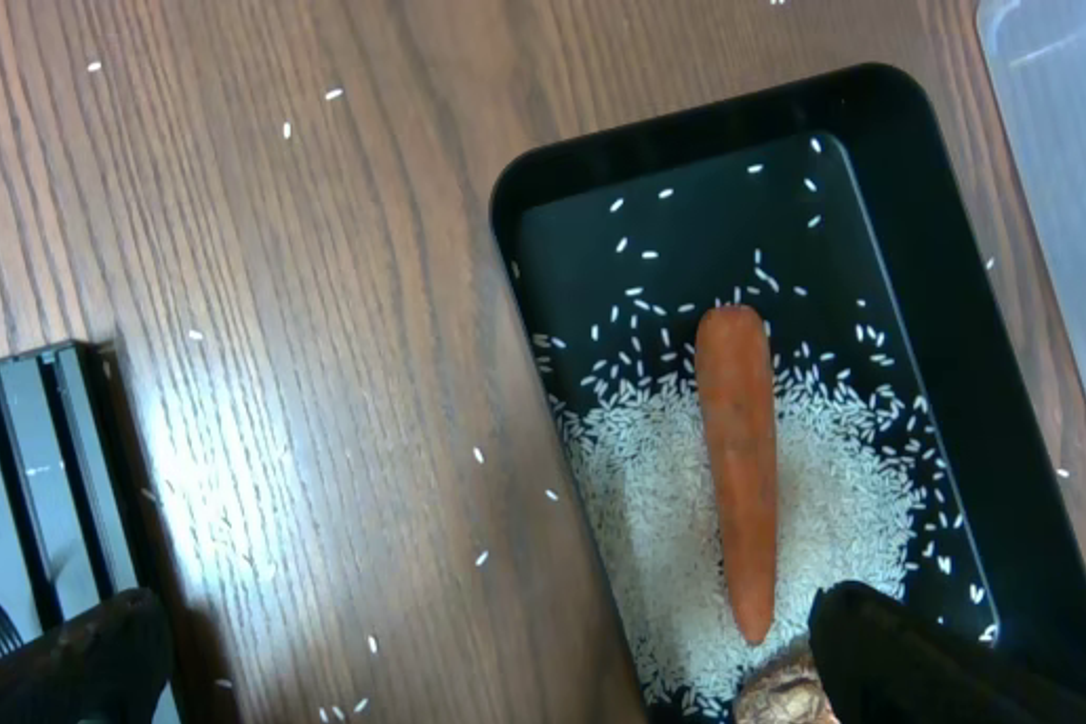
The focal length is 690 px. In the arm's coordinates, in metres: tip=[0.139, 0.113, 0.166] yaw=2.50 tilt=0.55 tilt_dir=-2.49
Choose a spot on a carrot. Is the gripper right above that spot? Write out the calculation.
Carrot: pixel (737, 495)
Where the gripper would land: (415, 495)
Offset right in the image: about 0.124 m
Offset up in the image: about 0.001 m
Image right, in the arm's axes = (cos(yaw), sin(yaw)) = (cos(2.50), sin(2.50)) = (-0.801, 0.598)
Image up, in the arm's axes = (-sin(yaw), cos(yaw)) = (-0.598, -0.801)
Move = offset right * image right + offset up * image up = 0.124 * (-0.801, 0.598) + 0.001 * (-0.598, -0.801) = (-0.100, 0.073) m
Target = tip + move = (0.139, 0.113) + (-0.100, 0.073) = (0.039, 0.186) m
Length of the move = sqrt((-0.100)^2 + 0.073^2) = 0.124 m
Lined up (within 0.02 m)? 0.124 >= 0.02, so no
